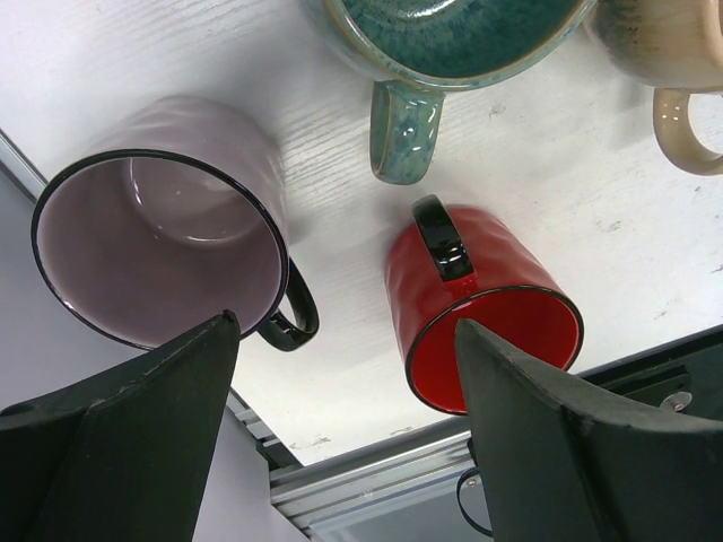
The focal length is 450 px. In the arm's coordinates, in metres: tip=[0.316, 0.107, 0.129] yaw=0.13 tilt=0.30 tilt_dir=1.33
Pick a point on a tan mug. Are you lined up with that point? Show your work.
Tan mug: pixel (663, 42)
Going straight down, the gripper lands at: (330, 186)
Error right in the picture ≈ 0.113 m
Error up in the picture ≈ 0.080 m
Picture right, in the arm's axes = (cos(yaw), sin(yaw)) = (cos(0.13), sin(0.13)) = (0.992, 0.130)
Picture up, in the arm's axes = (-sin(yaw), cos(yaw)) = (-0.130, 0.992)
Move = error right * picture right + error up * picture up = 0.113 * (0.992, 0.130) + 0.080 * (-0.130, 0.992) = (0.102, 0.094) m
Target = tip + move = (0.316, 0.107) + (0.102, 0.094) = (0.418, 0.201) m
Length of the move = sqrt(0.102^2 + 0.094^2) = 0.139 m
Lined up (within 0.02 m)? 0.139 >= 0.02, so no
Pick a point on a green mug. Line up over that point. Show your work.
Green mug: pixel (425, 50)
Going straight down, the gripper lands at: (330, 186)
Error right in the picture ≈ 0.043 m
Error up in the picture ≈ 0.071 m
Picture right, in the arm's axes = (cos(yaw), sin(yaw)) = (cos(0.13), sin(0.13)) = (0.992, 0.130)
Picture up, in the arm's axes = (-sin(yaw), cos(yaw)) = (-0.130, 0.992)
Move = error right * picture right + error up * picture up = 0.043 * (0.992, 0.130) + 0.071 * (-0.130, 0.992) = (0.033, 0.076) m
Target = tip + move = (0.316, 0.107) + (0.033, 0.076) = (0.349, 0.183) m
Length of the move = sqrt(0.033^2 + 0.076^2) = 0.083 m
Lined up before the move (within 0.02 m)? 0.083 >= 0.02, so no
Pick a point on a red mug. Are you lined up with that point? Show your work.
Red mug: pixel (458, 265)
Going straight down, the gripper lands at: (330, 186)
Error right in the picture ≈ 0.052 m
Error up in the picture ≈ -0.006 m
Picture right, in the arm's axes = (cos(yaw), sin(yaw)) = (cos(0.13), sin(0.13)) = (0.992, 0.130)
Picture up, in the arm's axes = (-sin(yaw), cos(yaw)) = (-0.130, 0.992)
Move = error right * picture right + error up * picture up = 0.052 * (0.992, 0.130) + (-0.006) * (-0.130, 0.992) = (0.052, 0.001) m
Target = tip + move = (0.316, 0.107) + (0.052, 0.001) = (0.368, 0.108) m
Length of the move = sqrt(0.052^2 + 0.001^2) = 0.052 m
Lined up (within 0.02 m)? 0.052 >= 0.02, so no
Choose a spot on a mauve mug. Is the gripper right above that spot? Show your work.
Mauve mug: pixel (159, 232)
Going straight down, the gripper lands at: (330, 186)
Error right in the picture ≈ -0.093 m
Error up in the picture ≈ -0.015 m
Picture right, in the arm's axes = (cos(yaw), sin(yaw)) = (cos(0.13), sin(0.13)) = (0.992, 0.130)
Picture up, in the arm's axes = (-sin(yaw), cos(yaw)) = (-0.130, 0.992)
Move = error right * picture right + error up * picture up = -0.093 * (0.992, 0.130) + (-0.015) * (-0.130, 0.992) = (-0.090, -0.027) m
Target = tip + move = (0.316, 0.107) + (-0.090, -0.027) = (0.226, 0.080) m
Length of the move = sqrt((-0.090)^2 + (-0.027)^2) = 0.094 m
Lined up (within 0.02 m)? 0.094 >= 0.02, so no
